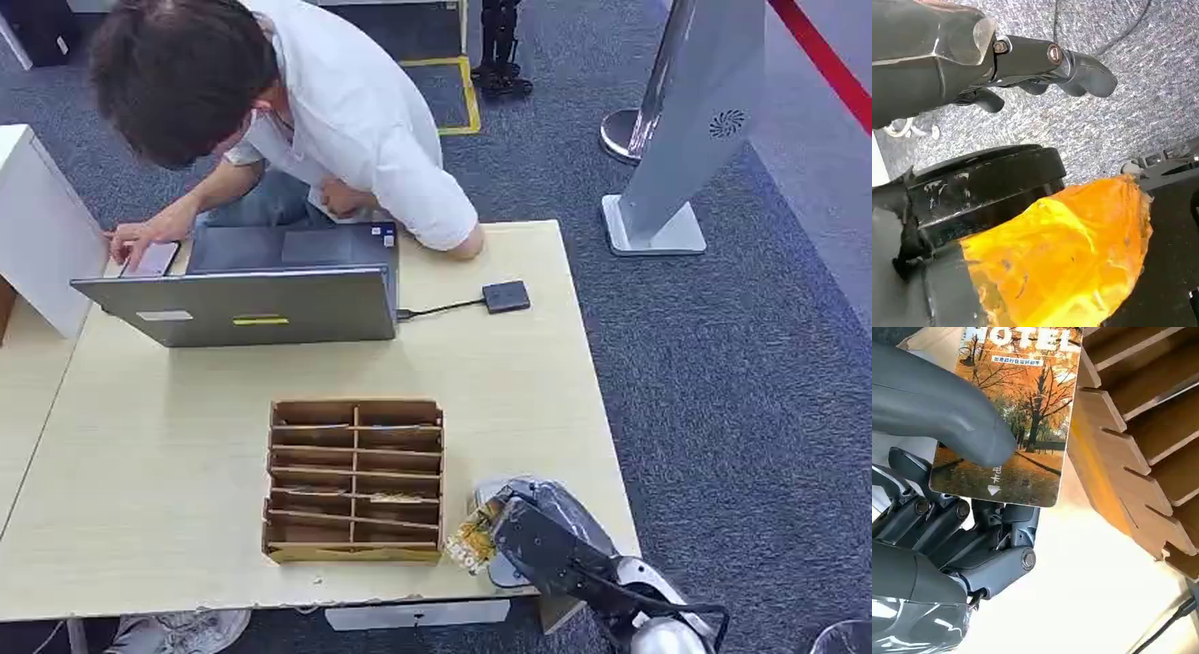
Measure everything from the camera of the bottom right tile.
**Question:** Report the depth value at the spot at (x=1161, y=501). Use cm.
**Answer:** 16.0 centimeters.

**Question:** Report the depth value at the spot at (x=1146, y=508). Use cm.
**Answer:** 18.1 centimeters.

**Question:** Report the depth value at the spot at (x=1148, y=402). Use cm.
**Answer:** 15.6 centimeters.

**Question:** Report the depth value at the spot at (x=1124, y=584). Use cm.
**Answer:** 34.5 centimeters.

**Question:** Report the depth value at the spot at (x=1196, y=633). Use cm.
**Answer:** 45.6 centimeters.

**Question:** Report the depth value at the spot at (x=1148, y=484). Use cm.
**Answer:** 16.2 centimeters.

